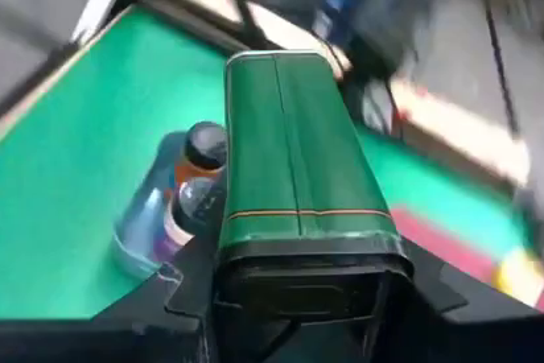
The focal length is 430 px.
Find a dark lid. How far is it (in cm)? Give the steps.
Location: (207, 133)
Edges: (205, 122), (205, 168)
Apparent size = 168 − 122 = 46 px
Real size ≈ 4.5 cm
Distance = focal length × real size / apparent size = 430 × 4.5 / 46 = 42.1 cm
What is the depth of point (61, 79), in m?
0.53
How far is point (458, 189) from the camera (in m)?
0.65
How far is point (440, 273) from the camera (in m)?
0.07
